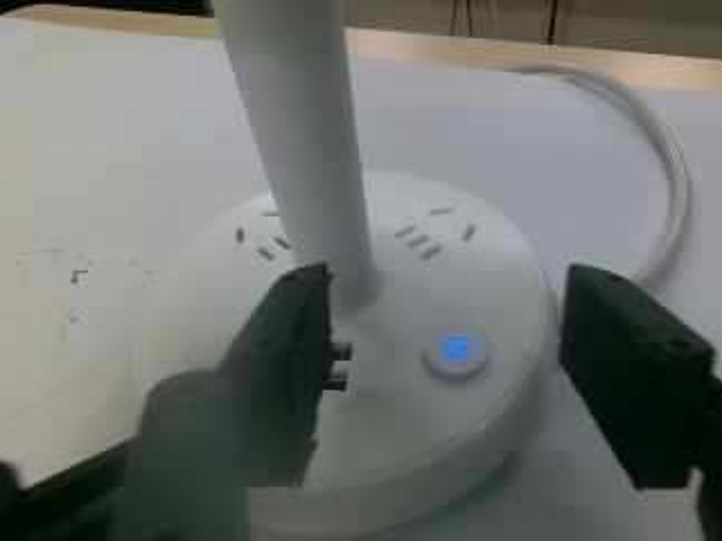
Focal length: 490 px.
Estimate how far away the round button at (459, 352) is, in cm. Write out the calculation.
True size ≈ 1.5 cm
Edge pixels: (425, 352), (488, 352)
Apparent size = 488 − 425 = 63 px
Distance = focal length × true size ÷ apparent size = 490 × 1.5 ÷ 63 = 11.7 cm
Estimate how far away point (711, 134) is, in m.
0.236
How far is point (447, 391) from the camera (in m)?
0.112
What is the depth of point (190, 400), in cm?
6.8
